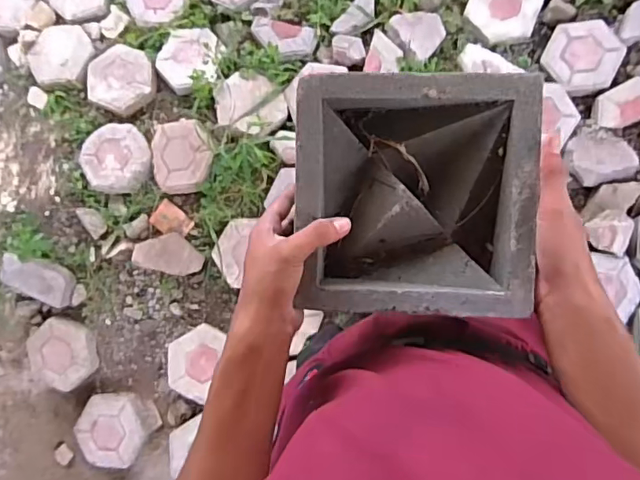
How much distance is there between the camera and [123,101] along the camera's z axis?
1544mm

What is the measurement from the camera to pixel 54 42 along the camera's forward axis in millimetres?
1624

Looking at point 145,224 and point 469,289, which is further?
point 145,224

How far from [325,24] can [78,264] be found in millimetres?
1013

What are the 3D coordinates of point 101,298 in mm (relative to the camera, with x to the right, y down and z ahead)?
(-648, 174, 1540)

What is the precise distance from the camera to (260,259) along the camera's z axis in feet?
1.429

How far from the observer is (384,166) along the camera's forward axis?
0.463m

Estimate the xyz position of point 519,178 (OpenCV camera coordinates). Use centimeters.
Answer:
(16.2, -5.0, 42.2)

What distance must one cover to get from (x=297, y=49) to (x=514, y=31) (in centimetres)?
62.6

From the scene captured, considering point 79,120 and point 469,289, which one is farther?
point 79,120

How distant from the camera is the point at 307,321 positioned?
148.5 cm

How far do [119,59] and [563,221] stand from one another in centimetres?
149.0

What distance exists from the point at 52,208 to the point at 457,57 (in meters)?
1.267

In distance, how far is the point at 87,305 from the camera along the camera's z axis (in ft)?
5.029

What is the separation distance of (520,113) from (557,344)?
0.190 m

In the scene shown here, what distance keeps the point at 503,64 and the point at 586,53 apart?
220mm

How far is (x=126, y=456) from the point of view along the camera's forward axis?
1484mm

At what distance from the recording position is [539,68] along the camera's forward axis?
4.808ft

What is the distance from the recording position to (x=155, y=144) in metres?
1.511

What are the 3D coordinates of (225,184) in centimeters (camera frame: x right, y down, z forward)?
(-27.0, -15.8, 148.1)

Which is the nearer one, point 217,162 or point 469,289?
point 469,289
